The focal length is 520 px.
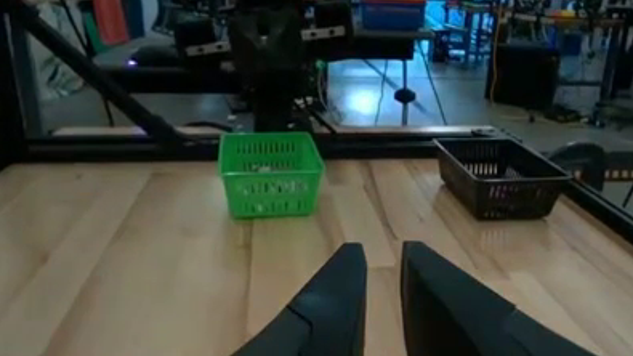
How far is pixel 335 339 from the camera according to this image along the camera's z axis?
0.215ft

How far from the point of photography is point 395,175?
70.0 cm

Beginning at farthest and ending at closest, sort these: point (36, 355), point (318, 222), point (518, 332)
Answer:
1. point (318, 222)
2. point (36, 355)
3. point (518, 332)

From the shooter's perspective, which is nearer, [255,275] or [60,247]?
[255,275]

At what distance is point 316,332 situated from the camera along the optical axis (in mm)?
67

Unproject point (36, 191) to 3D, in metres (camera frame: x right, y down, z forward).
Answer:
(-0.336, 0.016, 0.632)

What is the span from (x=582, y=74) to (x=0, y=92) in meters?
5.02

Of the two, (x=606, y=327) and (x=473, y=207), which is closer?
(x=606, y=327)

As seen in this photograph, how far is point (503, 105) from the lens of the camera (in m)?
4.78

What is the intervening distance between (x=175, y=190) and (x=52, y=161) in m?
0.21

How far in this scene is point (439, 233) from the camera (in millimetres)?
543

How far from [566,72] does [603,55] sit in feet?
1.12

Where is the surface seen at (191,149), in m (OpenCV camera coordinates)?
(-0.176, -0.040, 0.743)

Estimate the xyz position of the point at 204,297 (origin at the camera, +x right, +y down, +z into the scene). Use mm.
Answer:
(-91, 98, 429)

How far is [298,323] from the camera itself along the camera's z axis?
70mm

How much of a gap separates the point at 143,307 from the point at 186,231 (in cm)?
13.2

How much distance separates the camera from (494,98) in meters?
4.89

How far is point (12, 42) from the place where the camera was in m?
0.68

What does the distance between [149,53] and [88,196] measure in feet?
1.94

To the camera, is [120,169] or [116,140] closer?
[120,169]

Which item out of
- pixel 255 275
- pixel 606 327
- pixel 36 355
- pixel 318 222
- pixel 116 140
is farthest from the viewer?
pixel 116 140

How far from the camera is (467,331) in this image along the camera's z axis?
6.7cm

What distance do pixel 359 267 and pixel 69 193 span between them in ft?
2.02
